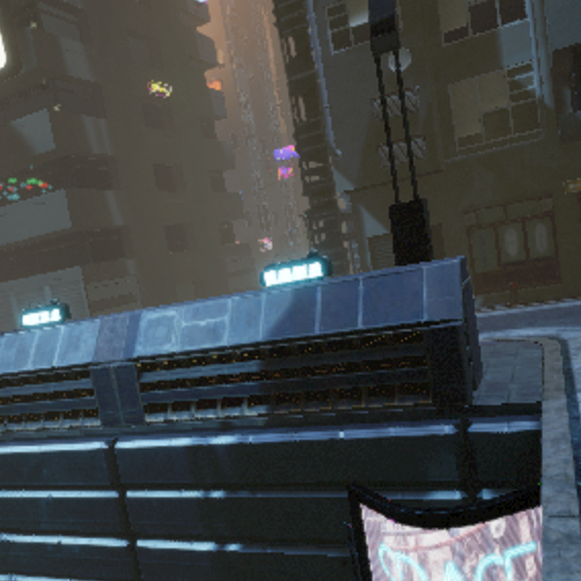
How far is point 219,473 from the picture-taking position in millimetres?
10528

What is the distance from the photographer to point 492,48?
67.3 feet

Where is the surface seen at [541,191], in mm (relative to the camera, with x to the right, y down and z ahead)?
(7003, -2701, 20466)

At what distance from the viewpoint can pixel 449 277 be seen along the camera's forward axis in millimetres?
10163

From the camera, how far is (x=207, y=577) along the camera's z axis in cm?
1085

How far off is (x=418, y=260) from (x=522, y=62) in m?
11.0

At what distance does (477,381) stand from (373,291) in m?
2.15

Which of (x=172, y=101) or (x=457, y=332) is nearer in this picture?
(x=457, y=332)

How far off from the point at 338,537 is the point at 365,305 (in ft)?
11.7

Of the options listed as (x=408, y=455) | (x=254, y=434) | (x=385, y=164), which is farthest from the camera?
(x=385, y=164)

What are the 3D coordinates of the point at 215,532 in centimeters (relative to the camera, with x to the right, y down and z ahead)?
(-129, 414, 1069)

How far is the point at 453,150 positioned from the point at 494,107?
1.53m

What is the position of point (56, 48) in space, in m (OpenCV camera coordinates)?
(-9.28, -9.39, 25.70)

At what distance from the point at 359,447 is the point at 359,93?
524 inches

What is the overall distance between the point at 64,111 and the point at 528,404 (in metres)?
22.0

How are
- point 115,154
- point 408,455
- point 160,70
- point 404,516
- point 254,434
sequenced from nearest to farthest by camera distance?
point 404,516, point 408,455, point 254,434, point 115,154, point 160,70

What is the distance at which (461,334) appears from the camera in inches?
374

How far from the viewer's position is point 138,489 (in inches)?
445

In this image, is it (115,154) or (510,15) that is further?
(115,154)

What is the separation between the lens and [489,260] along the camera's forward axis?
21434mm

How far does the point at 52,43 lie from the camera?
25505 millimetres

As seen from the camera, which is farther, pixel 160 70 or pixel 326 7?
pixel 160 70

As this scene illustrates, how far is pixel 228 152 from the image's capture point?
39.7 m
